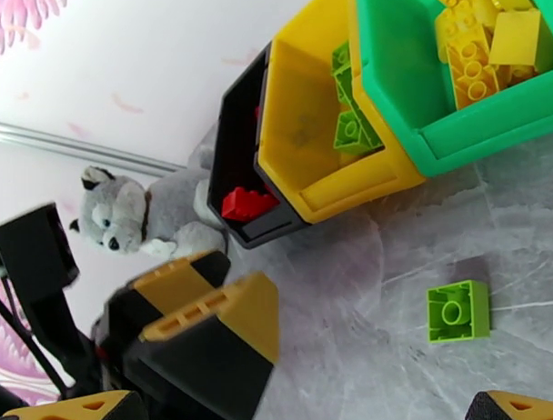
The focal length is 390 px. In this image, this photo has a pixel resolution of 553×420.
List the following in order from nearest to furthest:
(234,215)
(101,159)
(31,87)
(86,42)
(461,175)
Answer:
(461,175)
(234,215)
(86,42)
(31,87)
(101,159)

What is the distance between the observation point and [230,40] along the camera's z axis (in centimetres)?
52.9

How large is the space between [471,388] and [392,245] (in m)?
0.120

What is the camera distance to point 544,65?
0.516 feet

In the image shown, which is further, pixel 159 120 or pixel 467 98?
pixel 159 120

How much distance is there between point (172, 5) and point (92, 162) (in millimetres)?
465

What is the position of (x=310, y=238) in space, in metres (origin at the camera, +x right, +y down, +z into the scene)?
(0.032, 0.027, 0.362)

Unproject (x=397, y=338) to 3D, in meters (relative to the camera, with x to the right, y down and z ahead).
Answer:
(0.082, 0.088, 0.243)

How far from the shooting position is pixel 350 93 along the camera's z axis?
0.304 meters

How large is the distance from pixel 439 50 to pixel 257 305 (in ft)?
0.702

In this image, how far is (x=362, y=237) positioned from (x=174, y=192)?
31.2cm

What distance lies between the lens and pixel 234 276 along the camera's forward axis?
1.621ft

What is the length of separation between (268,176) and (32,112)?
0.654 m

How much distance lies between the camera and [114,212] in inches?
18.50

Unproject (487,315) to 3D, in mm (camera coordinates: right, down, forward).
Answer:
(114, 57, 180)

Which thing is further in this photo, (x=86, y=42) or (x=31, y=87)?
(x=31, y=87)

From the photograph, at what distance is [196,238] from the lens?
51.5cm

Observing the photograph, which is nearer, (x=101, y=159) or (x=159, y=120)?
(x=159, y=120)

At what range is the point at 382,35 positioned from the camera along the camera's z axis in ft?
0.714

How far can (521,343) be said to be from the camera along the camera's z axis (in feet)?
0.535

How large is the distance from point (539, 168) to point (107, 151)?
2.730ft

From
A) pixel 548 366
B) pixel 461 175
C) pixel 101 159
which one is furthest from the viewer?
pixel 101 159

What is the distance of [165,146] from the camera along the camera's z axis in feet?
2.653
